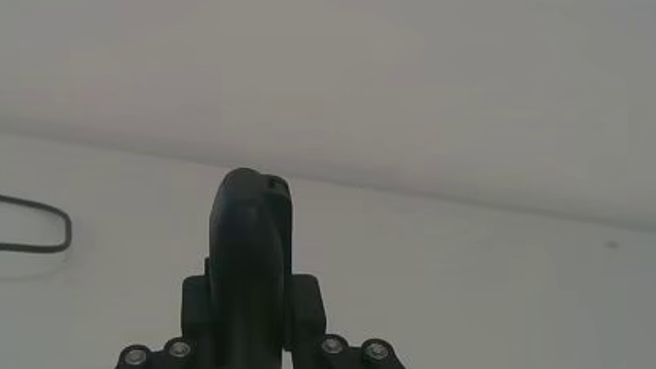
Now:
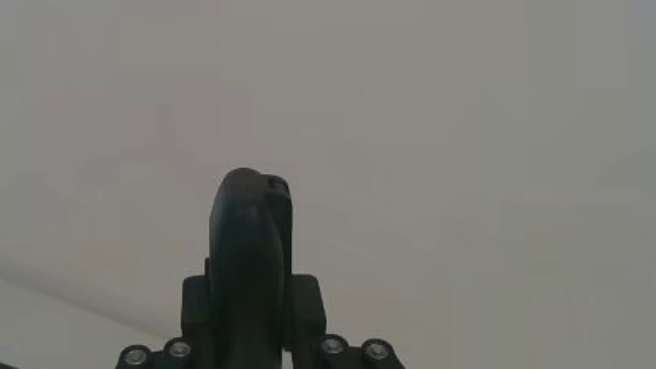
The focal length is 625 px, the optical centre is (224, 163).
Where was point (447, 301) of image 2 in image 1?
[432, 70]
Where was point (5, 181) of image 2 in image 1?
out of view
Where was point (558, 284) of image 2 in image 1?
[545, 30]
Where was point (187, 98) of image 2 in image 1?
out of view
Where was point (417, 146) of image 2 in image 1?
out of view
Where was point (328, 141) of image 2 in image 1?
out of view
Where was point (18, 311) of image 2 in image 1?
out of view
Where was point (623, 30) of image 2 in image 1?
out of view
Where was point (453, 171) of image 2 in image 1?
out of view
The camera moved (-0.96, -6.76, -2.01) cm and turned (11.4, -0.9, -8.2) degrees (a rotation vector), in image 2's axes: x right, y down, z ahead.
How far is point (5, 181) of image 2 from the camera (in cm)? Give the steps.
Same point in image 1: out of view, so can't triangulate
Depth ~ 68.8 cm
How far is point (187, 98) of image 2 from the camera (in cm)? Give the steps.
Same point in image 1: out of view, so can't triangulate
Depth ~ 58.5 cm
